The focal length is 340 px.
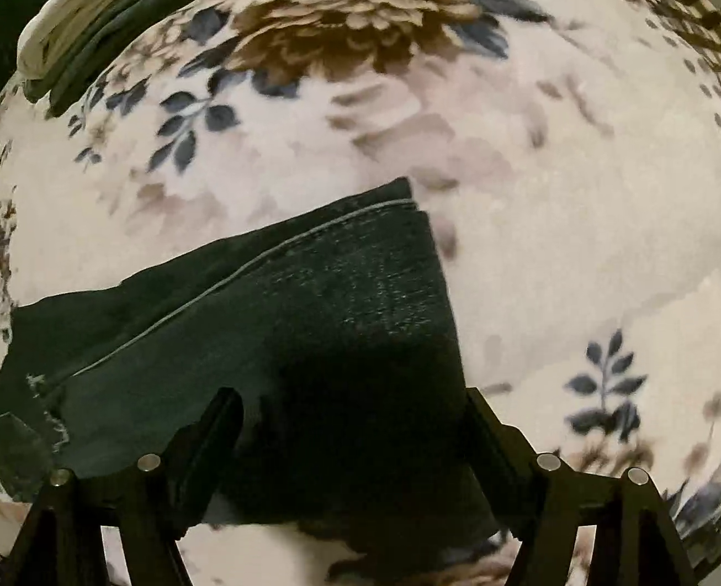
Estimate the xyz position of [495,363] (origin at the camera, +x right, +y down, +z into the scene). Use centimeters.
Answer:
(6.3, 3.2, 14.8)

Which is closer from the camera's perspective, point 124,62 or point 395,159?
point 395,159

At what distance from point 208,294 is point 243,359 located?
36mm

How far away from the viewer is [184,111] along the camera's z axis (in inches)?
6.87

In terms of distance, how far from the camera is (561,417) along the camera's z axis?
150mm

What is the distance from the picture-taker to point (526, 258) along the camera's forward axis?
5.28 inches

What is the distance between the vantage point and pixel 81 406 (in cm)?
17.7

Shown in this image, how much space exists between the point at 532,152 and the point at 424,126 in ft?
0.169

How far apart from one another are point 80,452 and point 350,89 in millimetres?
314

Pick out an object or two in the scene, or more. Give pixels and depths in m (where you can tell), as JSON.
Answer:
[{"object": "floral blanket", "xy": [543, 215], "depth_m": 0.131}, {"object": "frayed tear", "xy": [48, 416]}]

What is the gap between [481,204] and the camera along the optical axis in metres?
0.136

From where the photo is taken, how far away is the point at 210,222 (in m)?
0.162

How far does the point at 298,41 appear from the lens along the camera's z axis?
0.163m

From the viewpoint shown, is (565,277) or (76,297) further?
(76,297)

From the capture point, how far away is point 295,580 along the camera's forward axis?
0.576 feet

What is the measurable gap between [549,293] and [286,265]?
0.116 m

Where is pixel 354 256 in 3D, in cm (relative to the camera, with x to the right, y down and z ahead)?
(-0.2, -1.4, 13.3)
